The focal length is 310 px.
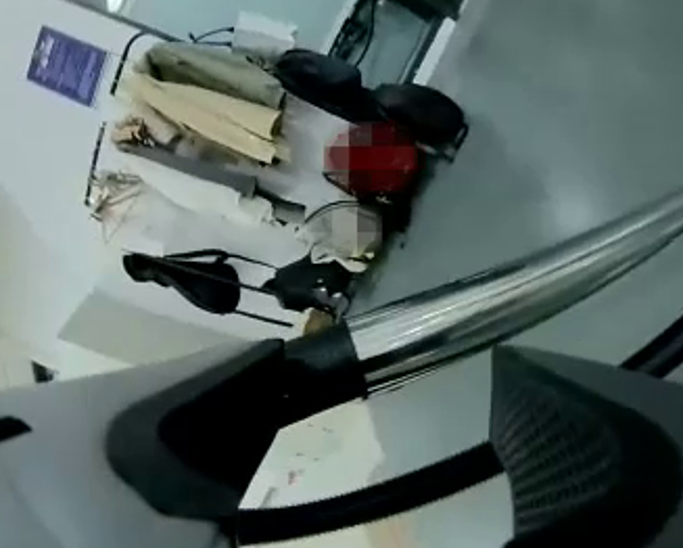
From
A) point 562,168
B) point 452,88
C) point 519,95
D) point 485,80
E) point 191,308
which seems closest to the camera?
point 562,168

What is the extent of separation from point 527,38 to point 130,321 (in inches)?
103.25

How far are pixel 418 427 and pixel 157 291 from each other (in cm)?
166.3

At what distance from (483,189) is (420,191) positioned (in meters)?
0.450

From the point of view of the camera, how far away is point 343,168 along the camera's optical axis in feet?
4.727

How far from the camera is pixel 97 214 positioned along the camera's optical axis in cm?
134.2

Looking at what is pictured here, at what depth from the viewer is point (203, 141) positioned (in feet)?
4.065

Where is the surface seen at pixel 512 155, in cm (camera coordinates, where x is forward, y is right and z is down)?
(98.6, 62.2, -40.9)

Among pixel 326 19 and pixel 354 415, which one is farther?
pixel 354 415

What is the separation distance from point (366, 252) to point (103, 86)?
159.5 cm

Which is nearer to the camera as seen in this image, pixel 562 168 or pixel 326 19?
pixel 562 168

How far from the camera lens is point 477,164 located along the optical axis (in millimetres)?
1162

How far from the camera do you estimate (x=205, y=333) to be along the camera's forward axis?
2.084 metres

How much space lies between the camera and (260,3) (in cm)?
141.0

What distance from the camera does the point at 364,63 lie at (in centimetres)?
173.0

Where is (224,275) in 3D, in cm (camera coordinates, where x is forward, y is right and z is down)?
(169.4, -62.6, 1.9)

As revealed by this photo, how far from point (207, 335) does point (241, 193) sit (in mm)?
1213

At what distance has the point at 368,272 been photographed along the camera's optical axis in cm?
185.4

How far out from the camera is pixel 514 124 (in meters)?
0.991

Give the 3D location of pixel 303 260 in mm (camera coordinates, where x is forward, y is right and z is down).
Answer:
(1694, -200, -69)

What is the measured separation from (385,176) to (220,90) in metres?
0.789

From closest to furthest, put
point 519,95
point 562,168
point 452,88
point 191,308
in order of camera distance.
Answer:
point 562,168 → point 519,95 → point 452,88 → point 191,308

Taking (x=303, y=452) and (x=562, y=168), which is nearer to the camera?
(x=562, y=168)
